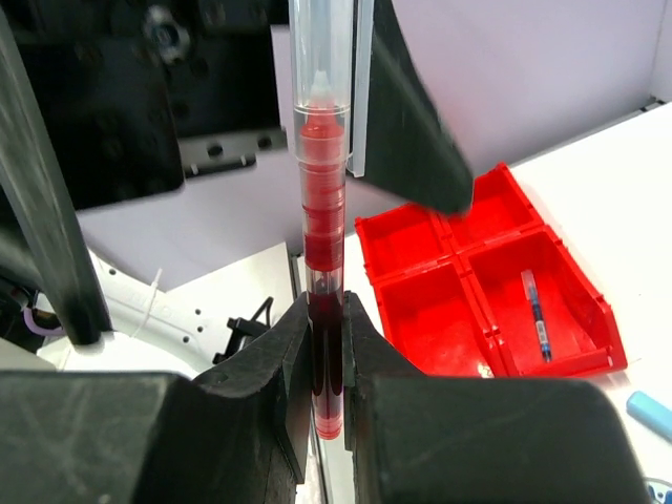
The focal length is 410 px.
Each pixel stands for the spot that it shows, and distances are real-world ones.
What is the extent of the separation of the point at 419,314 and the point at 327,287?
503mm

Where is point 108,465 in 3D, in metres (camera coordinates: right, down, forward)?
(-0.017, 0.016, 0.030)

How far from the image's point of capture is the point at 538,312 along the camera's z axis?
20.51 inches

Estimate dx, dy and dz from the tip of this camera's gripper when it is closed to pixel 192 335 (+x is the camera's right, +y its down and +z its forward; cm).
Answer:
(-16.5, 7.7, 31.0)

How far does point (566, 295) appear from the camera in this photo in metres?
0.516

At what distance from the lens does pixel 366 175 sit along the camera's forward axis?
0.133 meters

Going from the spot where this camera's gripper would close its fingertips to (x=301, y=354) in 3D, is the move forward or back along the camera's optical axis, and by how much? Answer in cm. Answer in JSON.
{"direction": "back", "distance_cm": 4.7}

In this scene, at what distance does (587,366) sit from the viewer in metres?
0.440

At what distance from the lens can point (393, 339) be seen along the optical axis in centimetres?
51.3

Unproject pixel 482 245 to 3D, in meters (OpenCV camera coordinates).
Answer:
(0.178, -0.005, 0.535)

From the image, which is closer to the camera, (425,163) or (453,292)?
(425,163)

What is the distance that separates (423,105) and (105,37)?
3.73 inches

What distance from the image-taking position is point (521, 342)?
512 mm

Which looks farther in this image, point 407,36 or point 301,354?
point 407,36

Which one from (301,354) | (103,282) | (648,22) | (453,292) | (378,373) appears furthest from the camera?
(648,22)

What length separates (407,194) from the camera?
0.125 metres

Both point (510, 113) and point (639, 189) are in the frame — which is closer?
point (639, 189)

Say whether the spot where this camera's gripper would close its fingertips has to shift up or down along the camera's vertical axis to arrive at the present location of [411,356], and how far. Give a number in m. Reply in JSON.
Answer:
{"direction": "down", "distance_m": 0.126}

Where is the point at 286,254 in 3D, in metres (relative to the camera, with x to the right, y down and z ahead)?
(-0.110, 0.010, 0.771)

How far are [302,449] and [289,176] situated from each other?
62.6cm

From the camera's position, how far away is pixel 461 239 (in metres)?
0.651

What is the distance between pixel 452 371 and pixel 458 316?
0.080 metres

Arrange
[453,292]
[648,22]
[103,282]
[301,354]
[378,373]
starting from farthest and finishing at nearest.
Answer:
[648,22], [453,292], [103,282], [301,354], [378,373]

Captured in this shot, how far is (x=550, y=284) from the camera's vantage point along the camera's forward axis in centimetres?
54.5

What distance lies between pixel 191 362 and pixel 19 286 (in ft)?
0.598

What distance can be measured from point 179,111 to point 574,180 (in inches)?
25.96

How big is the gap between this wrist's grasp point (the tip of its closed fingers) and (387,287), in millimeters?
409
